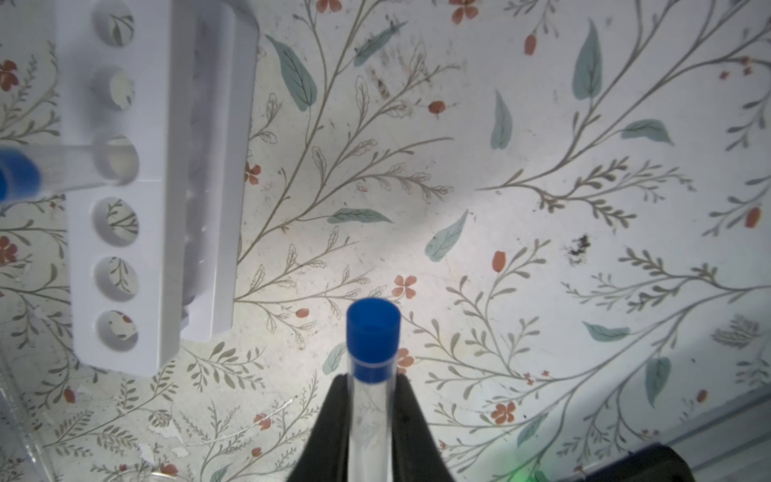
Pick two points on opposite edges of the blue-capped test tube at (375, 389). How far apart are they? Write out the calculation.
Physical size ~ 1.3 cm
Edge pixels: (348, 389), (394, 390)
Size in the image = sqrt((394 - 348)**2 + (390 - 389)**2) = 46 px
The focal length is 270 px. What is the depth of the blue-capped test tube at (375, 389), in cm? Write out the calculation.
Distance from the camera = focal length * physical size / size in the image = 270 * 1.3 / 46 = 7.6 cm
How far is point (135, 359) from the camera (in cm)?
11.4
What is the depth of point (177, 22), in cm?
8.8
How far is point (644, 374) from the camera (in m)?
0.165
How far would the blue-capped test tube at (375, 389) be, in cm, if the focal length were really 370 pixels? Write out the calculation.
Distance from the camera = focal length * physical size / size in the image = 370 * 1.3 / 46 = 10.5 cm
